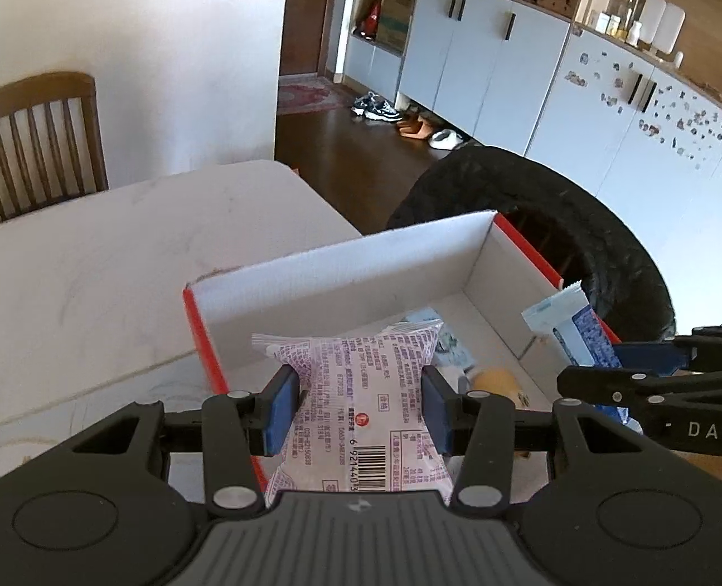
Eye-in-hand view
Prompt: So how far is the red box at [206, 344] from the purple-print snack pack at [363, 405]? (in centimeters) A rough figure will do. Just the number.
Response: 13

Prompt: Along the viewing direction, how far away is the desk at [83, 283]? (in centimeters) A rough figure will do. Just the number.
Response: 37

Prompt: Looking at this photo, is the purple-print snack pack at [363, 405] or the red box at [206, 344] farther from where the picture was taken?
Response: red box

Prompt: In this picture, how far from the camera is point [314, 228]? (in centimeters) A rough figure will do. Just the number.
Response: 49

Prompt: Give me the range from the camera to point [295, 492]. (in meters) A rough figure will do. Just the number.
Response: 0.06

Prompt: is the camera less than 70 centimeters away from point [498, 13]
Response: nope

